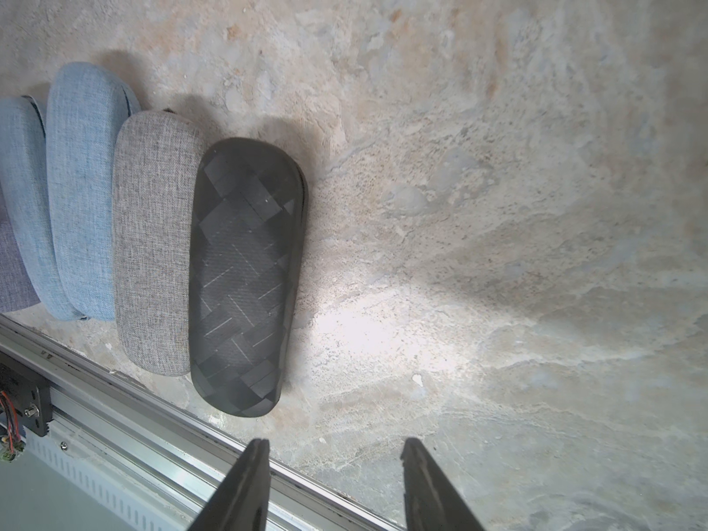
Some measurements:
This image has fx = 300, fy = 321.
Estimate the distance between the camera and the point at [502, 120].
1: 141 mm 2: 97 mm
1
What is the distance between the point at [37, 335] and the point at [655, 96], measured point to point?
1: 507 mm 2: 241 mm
1
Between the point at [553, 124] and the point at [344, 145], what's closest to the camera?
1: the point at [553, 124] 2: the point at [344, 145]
1
